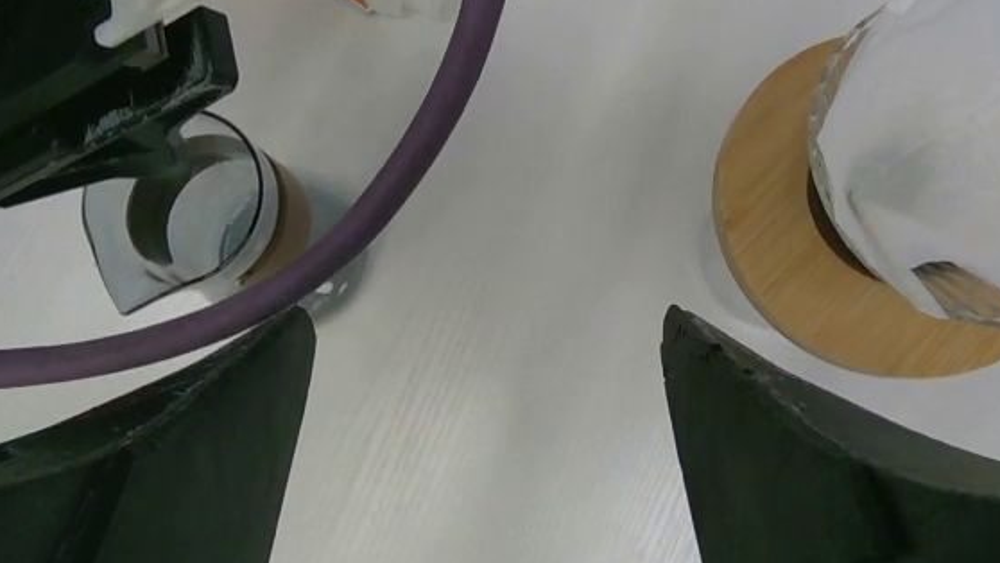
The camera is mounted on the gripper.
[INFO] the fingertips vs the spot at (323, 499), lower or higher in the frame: higher
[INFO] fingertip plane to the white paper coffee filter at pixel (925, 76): 57 mm
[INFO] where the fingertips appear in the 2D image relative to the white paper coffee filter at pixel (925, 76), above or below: below
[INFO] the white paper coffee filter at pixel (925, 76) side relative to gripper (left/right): right
